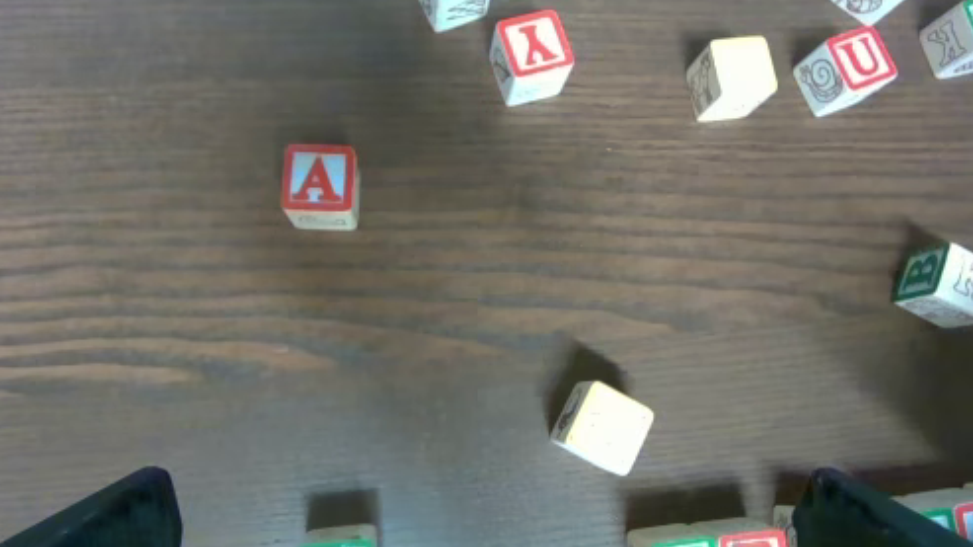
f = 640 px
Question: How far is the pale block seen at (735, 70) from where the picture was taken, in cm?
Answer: Around 30.8 centimeters.

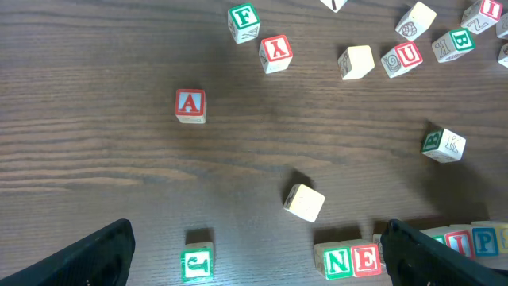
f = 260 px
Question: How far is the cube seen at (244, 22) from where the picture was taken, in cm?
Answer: Around 30.1 centimeters.

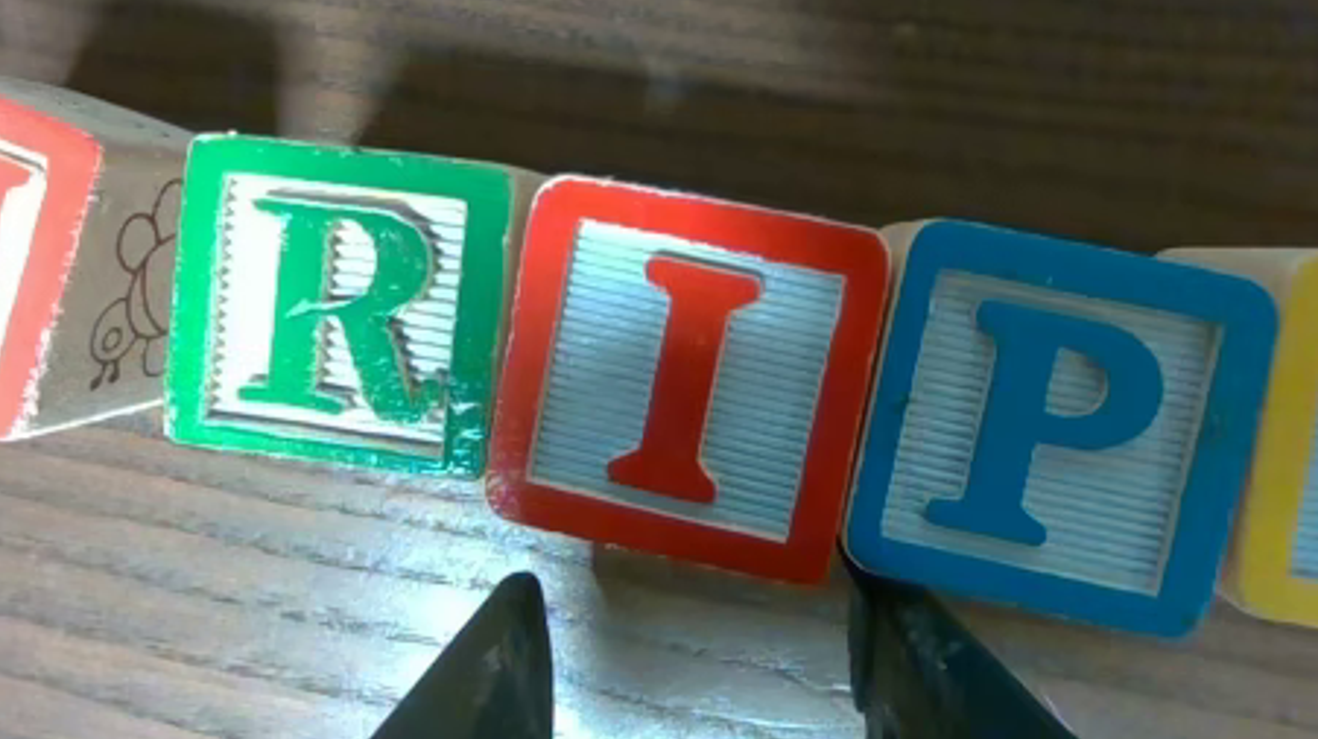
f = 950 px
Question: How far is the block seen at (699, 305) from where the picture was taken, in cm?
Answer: Around 7.8 centimeters.

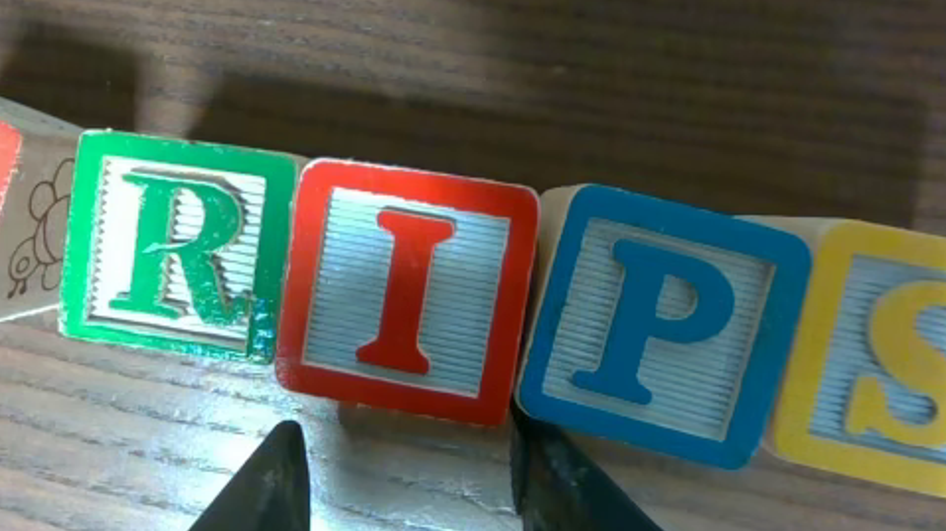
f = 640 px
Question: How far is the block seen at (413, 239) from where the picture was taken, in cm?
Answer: Around 7.9 centimeters.

